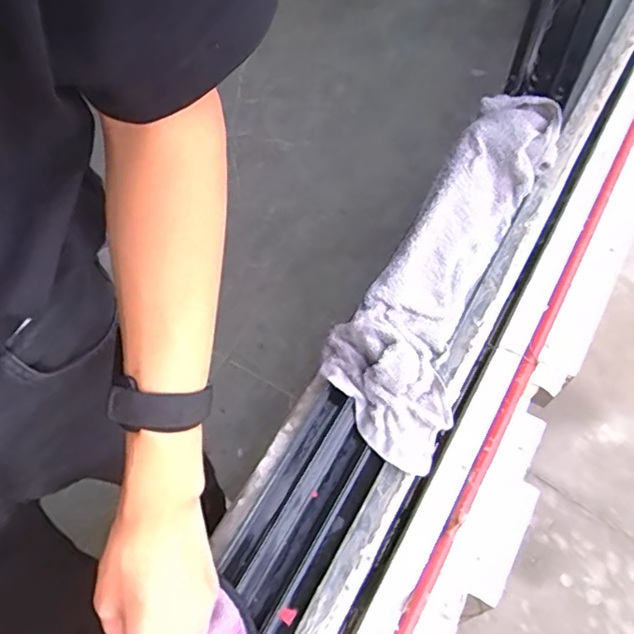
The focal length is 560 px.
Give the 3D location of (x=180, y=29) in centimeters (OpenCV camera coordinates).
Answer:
(-6.1, -12.8, 25.0)

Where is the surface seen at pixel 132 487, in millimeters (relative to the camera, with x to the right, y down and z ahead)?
(-118, 109, 357)

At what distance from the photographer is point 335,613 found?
1.547ft

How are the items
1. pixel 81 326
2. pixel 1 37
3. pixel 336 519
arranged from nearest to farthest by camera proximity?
pixel 1 37 → pixel 81 326 → pixel 336 519

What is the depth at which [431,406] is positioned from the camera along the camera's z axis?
0.517m

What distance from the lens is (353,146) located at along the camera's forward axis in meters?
1.721

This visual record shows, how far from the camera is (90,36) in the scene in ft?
0.747

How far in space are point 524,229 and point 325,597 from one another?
0.451m

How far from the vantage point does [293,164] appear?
1.693 metres

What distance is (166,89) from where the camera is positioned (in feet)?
0.850

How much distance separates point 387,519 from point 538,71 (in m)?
0.529

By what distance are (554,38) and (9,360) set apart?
630mm

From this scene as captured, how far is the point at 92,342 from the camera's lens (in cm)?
41.0

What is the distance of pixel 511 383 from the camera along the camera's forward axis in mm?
570

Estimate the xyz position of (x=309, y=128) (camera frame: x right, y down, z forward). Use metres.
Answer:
(-0.022, -0.580, 1.726)

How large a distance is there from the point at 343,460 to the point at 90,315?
0.251m

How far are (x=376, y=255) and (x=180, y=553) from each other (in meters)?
1.199

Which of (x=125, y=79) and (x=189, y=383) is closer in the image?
(x=125, y=79)

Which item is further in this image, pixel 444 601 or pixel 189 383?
pixel 444 601

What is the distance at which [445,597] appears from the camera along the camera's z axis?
0.686 meters

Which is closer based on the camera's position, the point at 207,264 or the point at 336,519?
the point at 207,264

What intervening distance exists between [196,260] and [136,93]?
102 millimetres

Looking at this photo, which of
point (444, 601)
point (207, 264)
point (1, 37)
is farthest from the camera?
point (444, 601)
